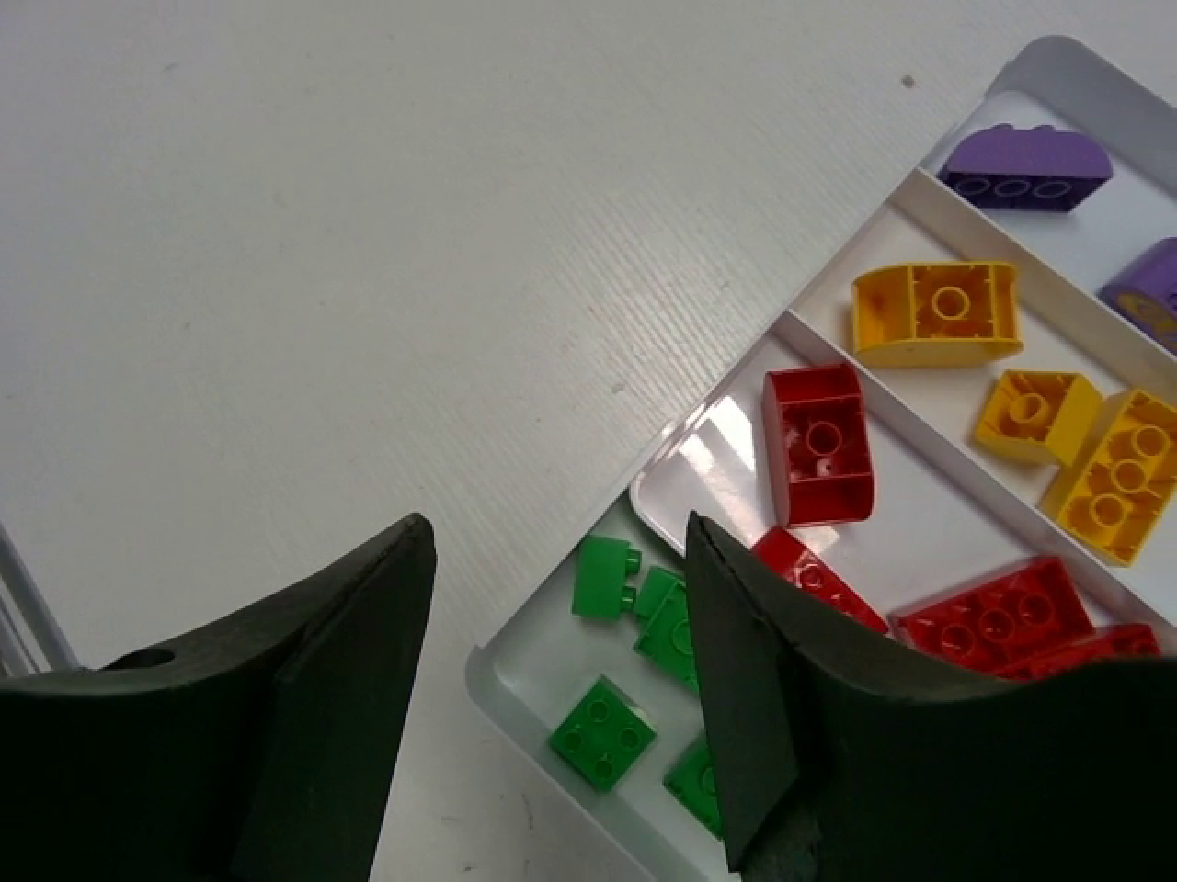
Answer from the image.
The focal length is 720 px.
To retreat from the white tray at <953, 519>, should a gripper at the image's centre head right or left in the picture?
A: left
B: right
A
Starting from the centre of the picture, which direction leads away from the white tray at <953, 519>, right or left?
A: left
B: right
A
